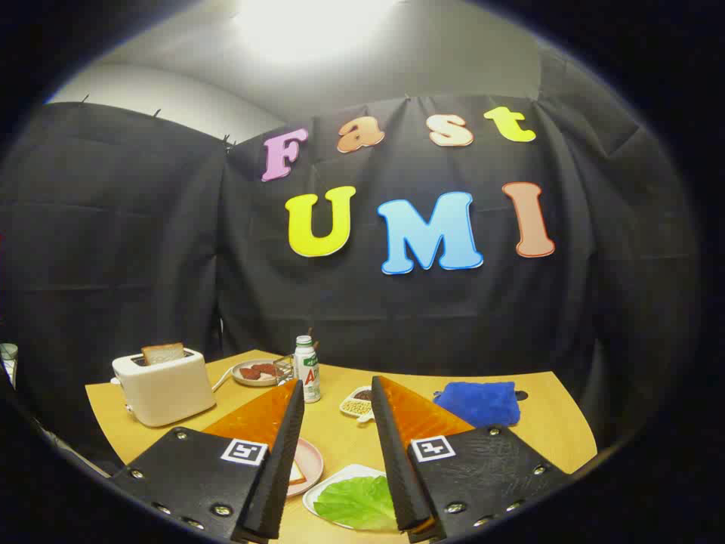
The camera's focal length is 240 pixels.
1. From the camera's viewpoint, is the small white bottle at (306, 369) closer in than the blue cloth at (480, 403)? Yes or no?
No.
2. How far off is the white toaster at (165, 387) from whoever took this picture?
Looking through the camera, the white toaster at (165, 387) is about 300 millimetres away.
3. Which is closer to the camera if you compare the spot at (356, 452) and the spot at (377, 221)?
For the spot at (356, 452) versus the spot at (377, 221), closer to the camera is the spot at (356, 452).
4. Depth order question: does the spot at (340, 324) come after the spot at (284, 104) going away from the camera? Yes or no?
No.
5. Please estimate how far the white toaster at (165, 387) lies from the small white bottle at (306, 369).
The actual distance between the white toaster at (165, 387) and the small white bottle at (306, 369) is close to 337 millimetres.
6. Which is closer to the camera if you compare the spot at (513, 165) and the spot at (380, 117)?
In this photo, of the spot at (513, 165) and the spot at (380, 117), the one closer to the camera is the spot at (513, 165).
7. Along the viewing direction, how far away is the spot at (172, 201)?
The z-distance from the camera to the spot at (172, 201) is 813 millimetres.
